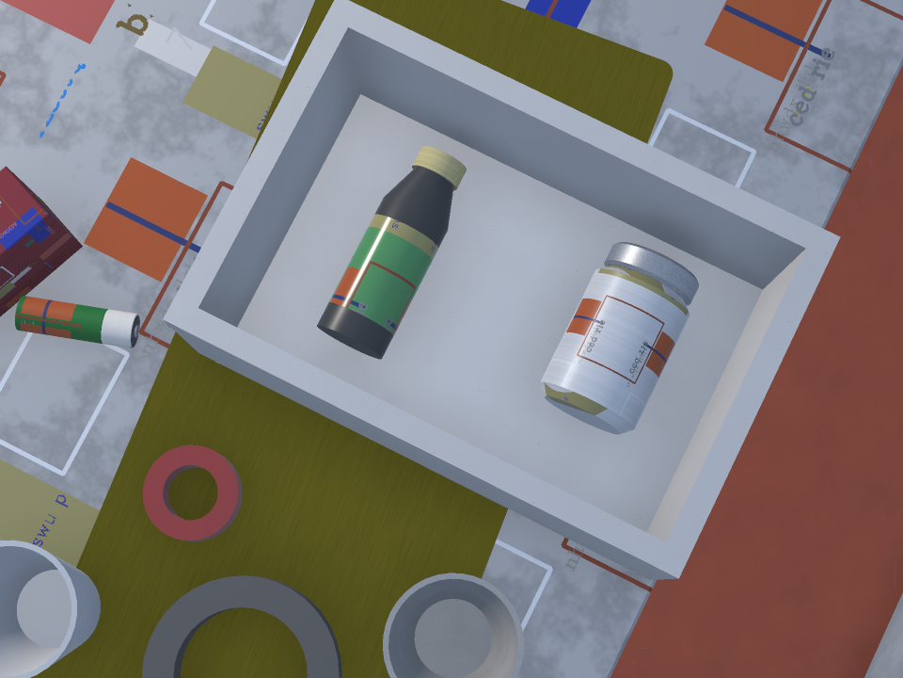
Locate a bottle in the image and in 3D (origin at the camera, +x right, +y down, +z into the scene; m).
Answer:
[393,255], at (-0.033, -0.048, 0.909)

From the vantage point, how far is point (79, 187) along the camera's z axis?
0.963 meters

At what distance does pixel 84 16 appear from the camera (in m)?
0.980

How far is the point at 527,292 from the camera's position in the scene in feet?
3.113

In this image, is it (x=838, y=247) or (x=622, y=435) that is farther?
(x=838, y=247)

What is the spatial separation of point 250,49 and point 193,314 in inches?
8.81

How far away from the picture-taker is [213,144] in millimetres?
967

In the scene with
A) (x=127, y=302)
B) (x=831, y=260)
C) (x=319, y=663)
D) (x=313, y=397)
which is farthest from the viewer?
(x=831, y=260)

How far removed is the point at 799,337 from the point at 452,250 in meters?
0.992

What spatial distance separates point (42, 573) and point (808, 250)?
1.556 feet

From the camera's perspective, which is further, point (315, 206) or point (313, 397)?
point (315, 206)

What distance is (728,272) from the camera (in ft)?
3.117

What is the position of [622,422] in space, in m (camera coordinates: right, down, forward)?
(0.096, 0.047, 0.888)

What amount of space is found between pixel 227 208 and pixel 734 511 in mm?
1116

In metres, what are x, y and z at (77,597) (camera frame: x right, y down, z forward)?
(-0.196, 0.135, 0.825)

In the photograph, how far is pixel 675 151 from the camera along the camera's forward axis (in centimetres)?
96.7

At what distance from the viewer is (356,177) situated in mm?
960

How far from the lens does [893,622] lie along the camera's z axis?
178.8cm
